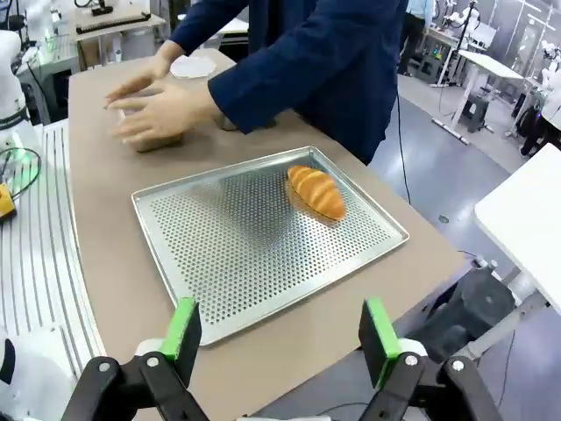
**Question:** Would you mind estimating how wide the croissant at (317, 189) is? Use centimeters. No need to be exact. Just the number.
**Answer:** 6

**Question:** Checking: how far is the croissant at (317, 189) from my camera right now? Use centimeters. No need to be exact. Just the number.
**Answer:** 55

